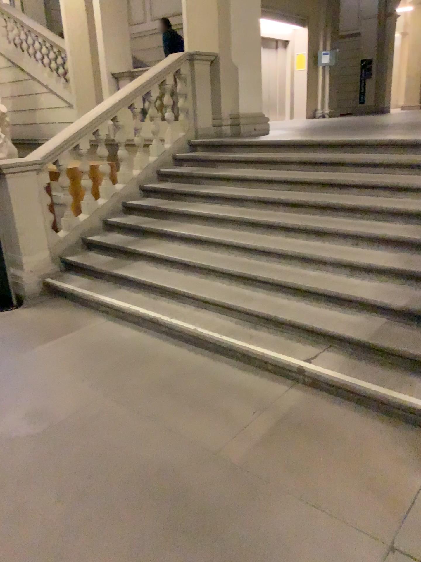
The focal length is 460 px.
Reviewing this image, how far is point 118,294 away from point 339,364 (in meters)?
2.09

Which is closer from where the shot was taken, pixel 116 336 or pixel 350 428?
pixel 350 428

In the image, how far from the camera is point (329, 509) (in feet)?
6.60

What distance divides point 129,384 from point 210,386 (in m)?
0.53

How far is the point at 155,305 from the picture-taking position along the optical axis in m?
3.89

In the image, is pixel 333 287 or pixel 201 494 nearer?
pixel 201 494

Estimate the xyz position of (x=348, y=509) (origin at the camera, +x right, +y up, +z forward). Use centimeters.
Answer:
(60, -101, 201)

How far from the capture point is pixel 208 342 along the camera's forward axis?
3.44 m

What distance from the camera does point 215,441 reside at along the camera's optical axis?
2.45 m

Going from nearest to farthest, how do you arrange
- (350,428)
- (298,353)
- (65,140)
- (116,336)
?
(350,428), (298,353), (116,336), (65,140)

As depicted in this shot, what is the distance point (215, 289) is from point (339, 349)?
1168mm

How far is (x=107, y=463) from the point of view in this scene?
234 centimetres

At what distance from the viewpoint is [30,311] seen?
4.31m

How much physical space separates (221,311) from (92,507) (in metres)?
1.93

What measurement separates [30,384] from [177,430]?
3.76 ft

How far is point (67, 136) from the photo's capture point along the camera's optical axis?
488cm

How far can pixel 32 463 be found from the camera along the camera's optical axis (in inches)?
93.0

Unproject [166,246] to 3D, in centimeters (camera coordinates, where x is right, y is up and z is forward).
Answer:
(-41, 27, 442)

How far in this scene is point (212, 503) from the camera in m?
2.07

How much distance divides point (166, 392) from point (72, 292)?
6.30 feet

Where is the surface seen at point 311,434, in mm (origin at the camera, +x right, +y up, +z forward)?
(542, -850, 2475)

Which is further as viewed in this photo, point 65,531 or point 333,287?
point 333,287

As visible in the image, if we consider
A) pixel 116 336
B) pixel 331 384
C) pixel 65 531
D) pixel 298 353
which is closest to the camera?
pixel 65 531
